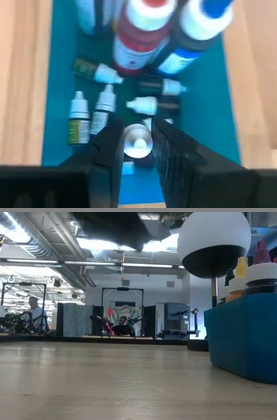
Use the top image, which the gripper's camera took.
Lateral offset, tool tip to the teal tray seen at (59, 101) in inches? Use a full sentence.
The sideways correction needed to align the end effector with the teal tray seen at (59, 101) is 2.6 inches left.

How far forward must the end effector still travel before its fingertips draw even with the teal tray seen at (59, 101) in inches? Use a full sentence.
For the fingertips to be even with the teal tray seen at (59, 101), the arm must advance 3.2 inches.

